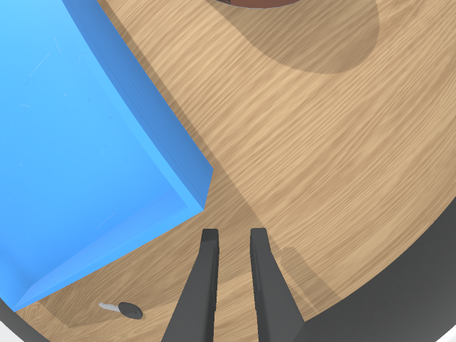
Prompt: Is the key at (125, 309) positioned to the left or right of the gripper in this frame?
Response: left

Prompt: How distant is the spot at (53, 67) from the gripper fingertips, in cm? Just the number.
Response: 14.9

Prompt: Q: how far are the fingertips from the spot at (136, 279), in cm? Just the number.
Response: 10.2

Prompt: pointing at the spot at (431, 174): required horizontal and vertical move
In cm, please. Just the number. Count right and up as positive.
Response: 15.1, 2.5

